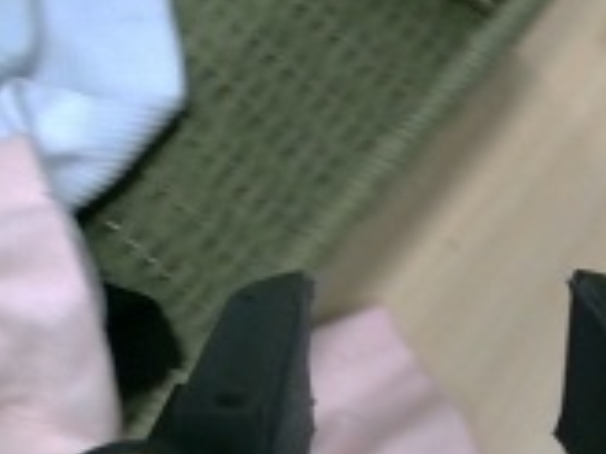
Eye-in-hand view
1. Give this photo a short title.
Gripper Among Pastel Fabrics and Green Weave
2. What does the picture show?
A blurry close-up shows dark gripper fingers over a green woven item, with pink and pale blue fabric around it and a light wood-like surface to the right.
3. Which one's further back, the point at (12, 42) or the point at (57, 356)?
the point at (12, 42)
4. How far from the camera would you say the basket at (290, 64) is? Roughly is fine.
about 0.35 m
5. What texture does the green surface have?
It has a woven, basket-like texture.
